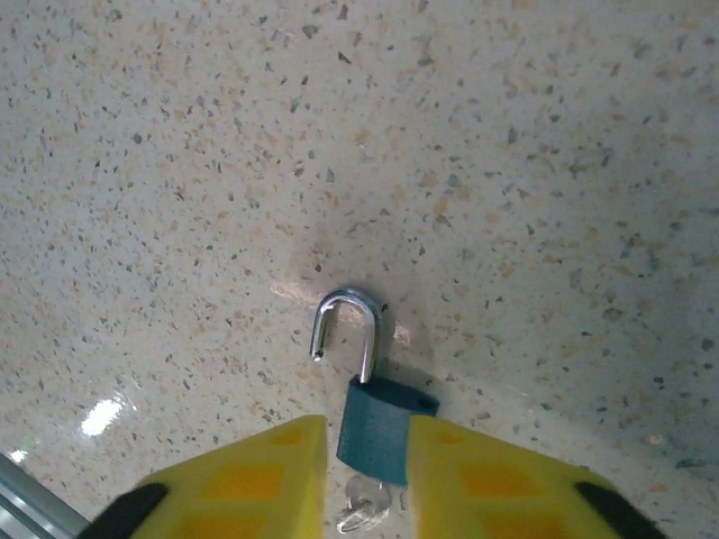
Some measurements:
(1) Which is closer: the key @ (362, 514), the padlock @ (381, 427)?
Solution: The padlock.
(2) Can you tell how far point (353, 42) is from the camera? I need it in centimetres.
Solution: 10.6 centimetres.
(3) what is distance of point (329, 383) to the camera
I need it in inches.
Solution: 5.2 inches.
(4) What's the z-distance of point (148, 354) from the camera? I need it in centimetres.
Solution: 16.5 centimetres.
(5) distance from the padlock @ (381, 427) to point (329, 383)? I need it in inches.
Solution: 0.9 inches.
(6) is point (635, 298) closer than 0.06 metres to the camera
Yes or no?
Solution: No.
